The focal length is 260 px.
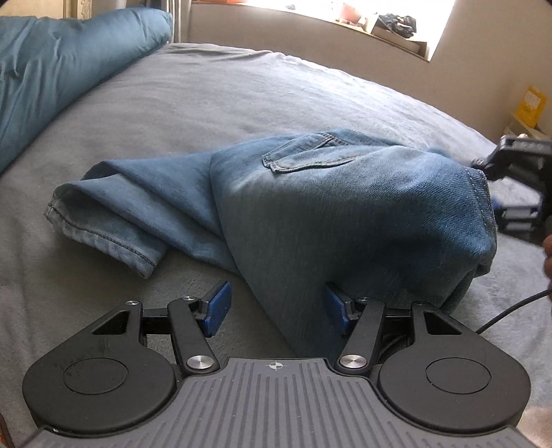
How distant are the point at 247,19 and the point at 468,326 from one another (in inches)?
60.38

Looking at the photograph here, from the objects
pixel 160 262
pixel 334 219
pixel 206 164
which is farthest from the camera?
pixel 206 164

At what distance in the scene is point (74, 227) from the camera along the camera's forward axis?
16.4 cm

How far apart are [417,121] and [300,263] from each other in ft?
1.979

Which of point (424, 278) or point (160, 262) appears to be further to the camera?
point (160, 262)

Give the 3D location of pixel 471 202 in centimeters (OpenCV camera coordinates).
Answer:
(8.6, -1.1, 9.0)

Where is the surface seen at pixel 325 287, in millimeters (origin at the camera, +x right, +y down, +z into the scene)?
(25, 32, 130)

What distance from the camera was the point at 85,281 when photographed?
6.42 inches

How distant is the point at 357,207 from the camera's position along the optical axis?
0.119 meters

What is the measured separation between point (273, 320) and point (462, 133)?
832 mm

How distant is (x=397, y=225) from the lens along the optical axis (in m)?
0.111

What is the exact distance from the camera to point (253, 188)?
173 mm

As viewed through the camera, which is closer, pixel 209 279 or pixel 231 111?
pixel 209 279

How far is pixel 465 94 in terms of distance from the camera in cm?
112.4

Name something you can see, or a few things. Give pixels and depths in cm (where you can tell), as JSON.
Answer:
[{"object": "leg hem", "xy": [100, 220], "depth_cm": 17.2}, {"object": "bright window sill", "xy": [356, 27]}, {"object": "black cable", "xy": [510, 310]}, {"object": "grey bed cover", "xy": [241, 96], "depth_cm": 41.2}, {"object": "yellow box", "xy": [531, 103]}, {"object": "teal duvet", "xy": [69, 75]}]

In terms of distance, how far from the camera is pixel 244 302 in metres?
0.184

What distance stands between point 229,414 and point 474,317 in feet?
0.936

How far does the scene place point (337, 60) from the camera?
1.182 metres
